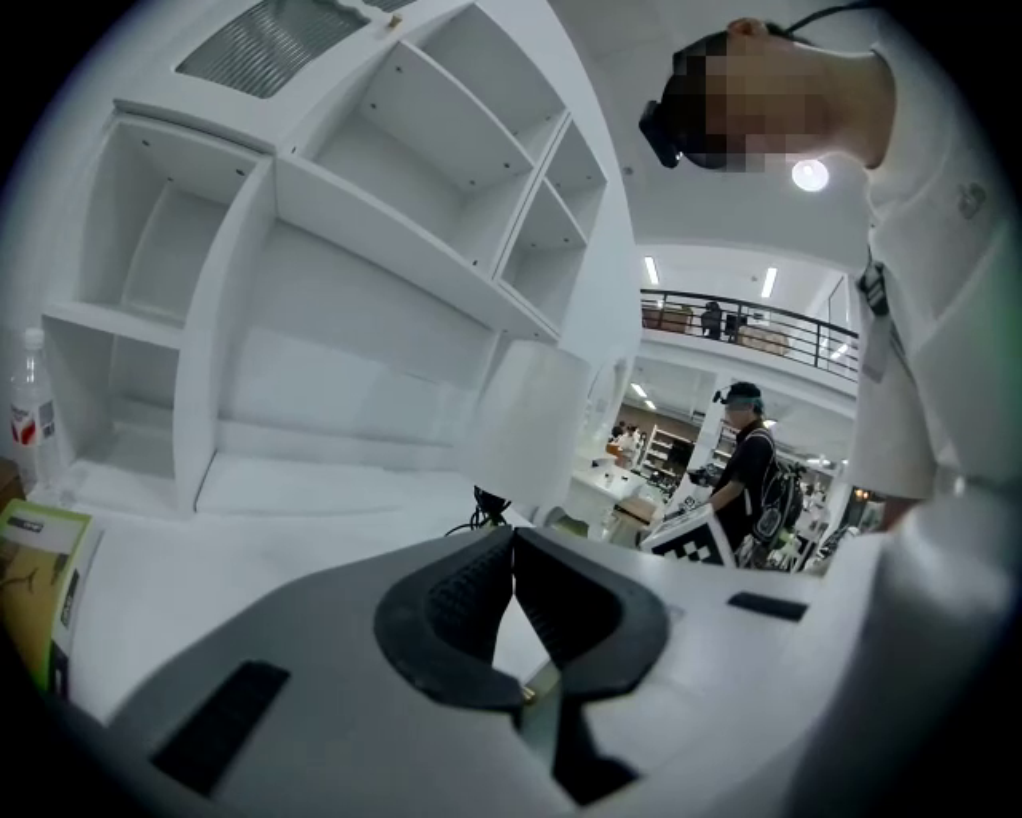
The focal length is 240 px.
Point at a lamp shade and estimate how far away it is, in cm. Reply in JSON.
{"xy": [535, 424], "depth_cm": 25.4}
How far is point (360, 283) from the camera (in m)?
0.474
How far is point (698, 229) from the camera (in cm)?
333.3
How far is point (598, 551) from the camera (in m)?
0.076
